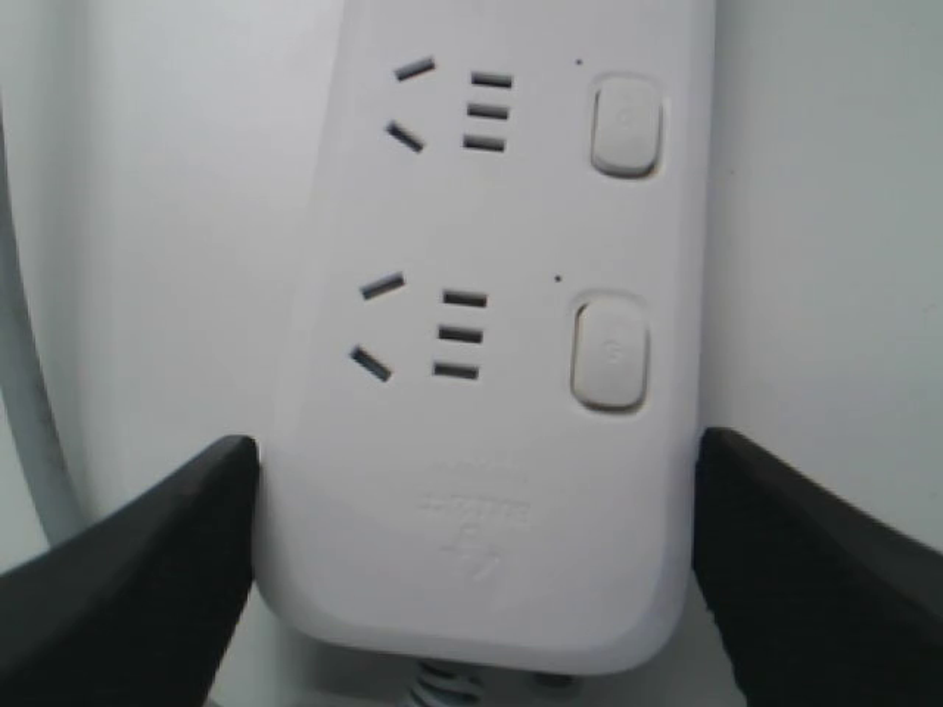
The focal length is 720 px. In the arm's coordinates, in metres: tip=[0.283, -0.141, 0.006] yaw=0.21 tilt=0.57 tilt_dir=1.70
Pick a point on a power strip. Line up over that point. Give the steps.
Power strip: pixel (472, 486)
Going straight down, the gripper lands at: (479, 514)
Offset right in the image ~ -0.001 m
Offset up in the image ~ 0.004 m
Image right, in the arm's axes = (cos(yaw), sin(yaw)) = (cos(0.21), sin(0.21)) = (0.978, 0.208)
Image up, in the arm's axes = (-sin(yaw), cos(yaw)) = (-0.208, 0.978)
Move = offset right * image right + offset up * image up = -0.001 * (0.978, 0.208) + 0.004 * (-0.208, 0.978) = (-0.002, 0.004) m
New position = tip + move = (0.283, -0.141) + (-0.002, 0.004) = (0.281, -0.137) m
Length of the move = sqrt((-0.002)**2 + 0.004**2) = 0.004 m
Lined up already (within 0.02 m)? 0.004 < 0.02, so yes
